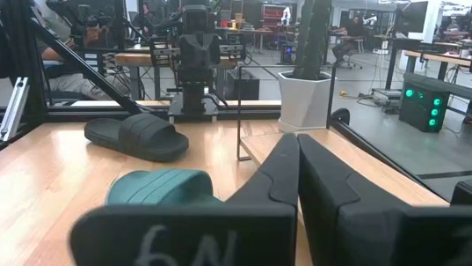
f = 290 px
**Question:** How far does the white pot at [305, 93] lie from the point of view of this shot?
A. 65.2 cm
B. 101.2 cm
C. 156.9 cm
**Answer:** A

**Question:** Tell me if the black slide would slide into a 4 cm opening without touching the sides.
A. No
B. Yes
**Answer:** A

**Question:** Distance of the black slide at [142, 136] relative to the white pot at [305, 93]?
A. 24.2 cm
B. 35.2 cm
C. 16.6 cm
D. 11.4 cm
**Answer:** B

